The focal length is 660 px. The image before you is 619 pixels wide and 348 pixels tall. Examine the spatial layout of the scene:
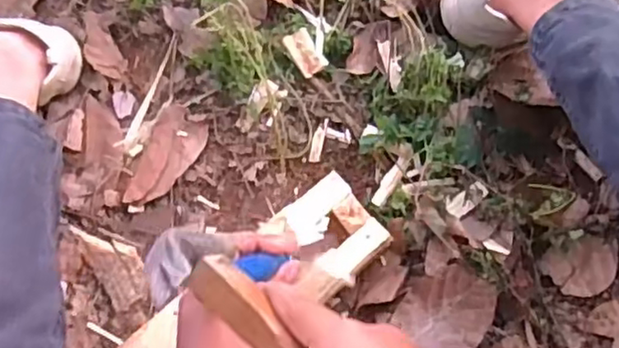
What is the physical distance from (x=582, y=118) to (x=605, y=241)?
171 mm

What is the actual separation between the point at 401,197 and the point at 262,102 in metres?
0.185

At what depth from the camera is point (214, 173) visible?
0.732 meters

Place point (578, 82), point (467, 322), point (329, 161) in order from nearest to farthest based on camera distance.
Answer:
point (578, 82), point (467, 322), point (329, 161)

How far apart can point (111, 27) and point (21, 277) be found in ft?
1.127

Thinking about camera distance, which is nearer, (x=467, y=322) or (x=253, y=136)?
(x=467, y=322)

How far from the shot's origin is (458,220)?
662 millimetres

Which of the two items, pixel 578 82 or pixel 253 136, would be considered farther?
pixel 253 136

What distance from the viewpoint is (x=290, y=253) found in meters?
0.562

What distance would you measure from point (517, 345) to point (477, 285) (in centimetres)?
6.7

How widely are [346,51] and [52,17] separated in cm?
34.7

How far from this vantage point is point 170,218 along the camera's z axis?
2.404ft

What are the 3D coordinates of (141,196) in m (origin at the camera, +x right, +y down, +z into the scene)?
(-0.176, 0.021, 0.728)

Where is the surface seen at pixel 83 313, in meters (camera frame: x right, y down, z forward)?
(-0.226, 0.137, 0.711)

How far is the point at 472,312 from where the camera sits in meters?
0.642

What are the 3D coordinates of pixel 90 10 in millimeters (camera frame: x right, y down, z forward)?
(-255, -193, 775)

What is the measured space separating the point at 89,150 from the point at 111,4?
7.07 inches

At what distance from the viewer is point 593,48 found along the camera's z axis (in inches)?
21.74

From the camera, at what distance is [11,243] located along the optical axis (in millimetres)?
548

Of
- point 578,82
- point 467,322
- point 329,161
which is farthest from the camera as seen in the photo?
point 329,161

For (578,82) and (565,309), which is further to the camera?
(565,309)

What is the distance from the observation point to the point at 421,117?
2.278 feet

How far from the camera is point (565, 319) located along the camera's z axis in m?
0.663
